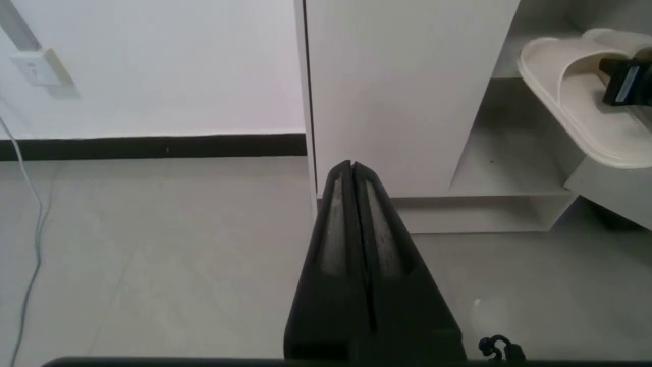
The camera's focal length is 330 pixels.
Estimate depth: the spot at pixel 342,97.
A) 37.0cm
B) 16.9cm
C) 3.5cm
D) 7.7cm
A)

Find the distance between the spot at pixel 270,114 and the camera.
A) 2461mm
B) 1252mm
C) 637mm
C)

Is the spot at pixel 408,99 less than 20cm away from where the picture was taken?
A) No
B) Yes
A)

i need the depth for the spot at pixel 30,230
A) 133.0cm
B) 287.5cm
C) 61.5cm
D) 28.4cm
C)

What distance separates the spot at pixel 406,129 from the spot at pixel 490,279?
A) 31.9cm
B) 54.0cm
A)

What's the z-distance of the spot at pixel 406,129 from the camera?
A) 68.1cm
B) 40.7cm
B)

